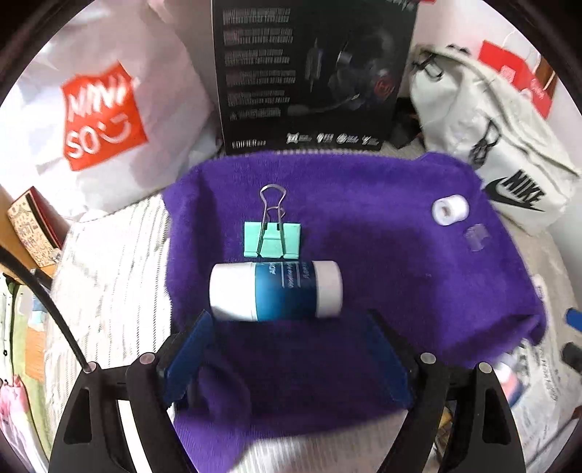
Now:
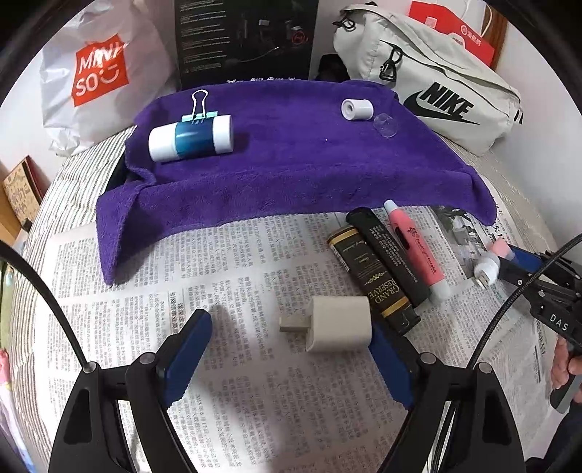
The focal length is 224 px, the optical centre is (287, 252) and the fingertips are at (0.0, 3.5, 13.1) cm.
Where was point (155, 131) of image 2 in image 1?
[219, 274]
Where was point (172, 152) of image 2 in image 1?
[250, 316]
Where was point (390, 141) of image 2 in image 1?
[479, 260]
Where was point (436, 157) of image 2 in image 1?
[513, 278]
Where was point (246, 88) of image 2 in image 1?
[328, 170]
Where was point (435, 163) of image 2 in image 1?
[512, 288]
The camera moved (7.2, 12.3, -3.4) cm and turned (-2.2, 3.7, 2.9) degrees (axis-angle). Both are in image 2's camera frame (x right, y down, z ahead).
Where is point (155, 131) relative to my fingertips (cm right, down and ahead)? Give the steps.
Same point in image 1: (219, 274)
Lens distortion: too large to triangulate
Depth by eye: about 15.1 cm
Right of the camera: about -11.7 cm
Down from the camera: about -10.7 cm
Offset = (right, down, depth) - fingertips = (-11.7, -10.7, 15.1) - (0.0, 3.5, 13.1) = (-11.7, -14.2, 2.0) cm
Would the fingertips close on that exact spot? no
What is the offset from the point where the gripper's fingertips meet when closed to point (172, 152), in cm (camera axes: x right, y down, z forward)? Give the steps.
Same point in image 1: (250, 316)
Lens distortion: too large to triangulate
Depth by eye: about 16.1 cm
Right of the camera: about -9.9 cm
Down from the camera: about -8.7 cm
Offset = (right, down, depth) - fingertips = (-9.9, -8.7, 16.1) - (0.0, 3.5, 13.1) = (-9.9, -12.2, 3.0) cm
Would the fingertips close on that exact spot? no
